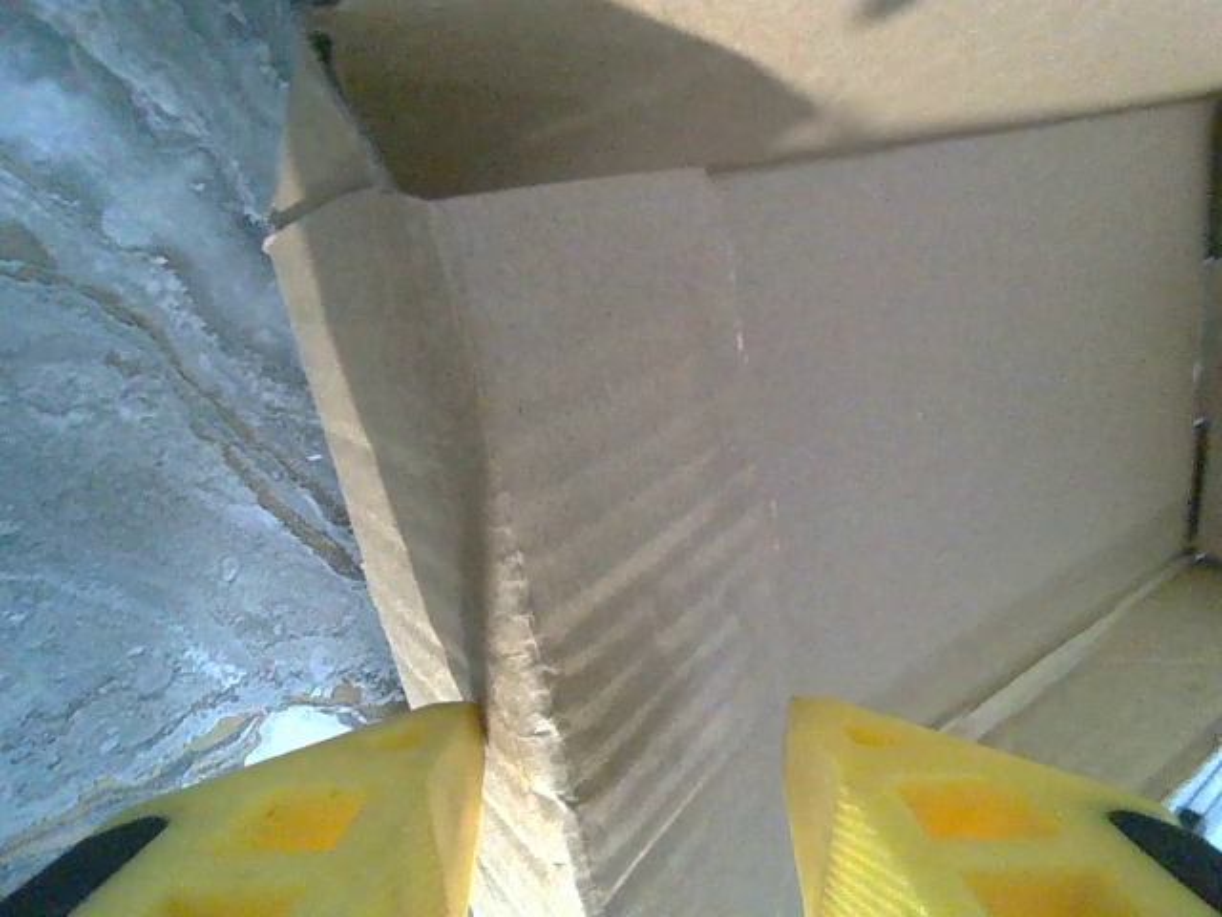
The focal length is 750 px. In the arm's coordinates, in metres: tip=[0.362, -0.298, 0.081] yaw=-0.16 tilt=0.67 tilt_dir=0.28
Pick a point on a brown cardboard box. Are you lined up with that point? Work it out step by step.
Brown cardboard box: pixel (715, 428)
Going straight down, the gripper lands at: (630, 741)
Error right in the picture ≈ 0.016 m
Error up in the picture ≈ 0.038 m
Picture right, in the arm's axes = (cos(yaw), sin(yaw)) = (cos(-0.16), sin(-0.16)) = (0.987, -0.159)
Picture up, in the arm's axes = (-sin(yaw), cos(yaw)) = (0.159, 0.987)
Move = error right · picture right + error up · picture up = 0.016 · (0.987, -0.159) + 0.038 · (0.159, 0.987) = (0.022, 0.035) m
Goal = tip + move = (0.362, -0.298) + (0.022, 0.035) = (0.384, -0.263) m
Distance to move = √(0.022² + 0.035²) = 0.041 m
Lined up (within 0.02 m)? 0.041 ≥ 0.02, so no
